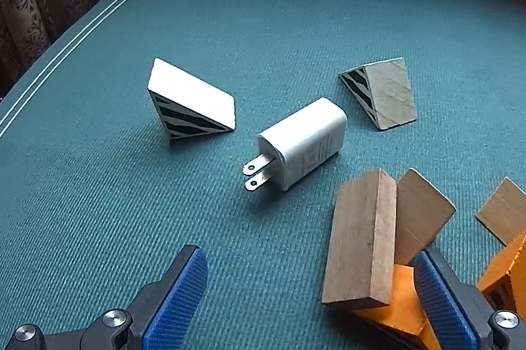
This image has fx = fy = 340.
[request] If the orange block near column 513, row 282 is the target, which direction of camera turn would worsen the aim, left or right?
[reply] left
[request] To grab the smooth white plug adapter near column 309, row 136 from the side while staying clear of the orange block near column 513, row 282, approach from its right or left side, camera's view?
[reply] left
[request] Using the usual image convention with the origin at the top-left corner, which has a smaller row index: the smooth white plug adapter or the plain wooden block near column 357, row 279?
[reply] the smooth white plug adapter
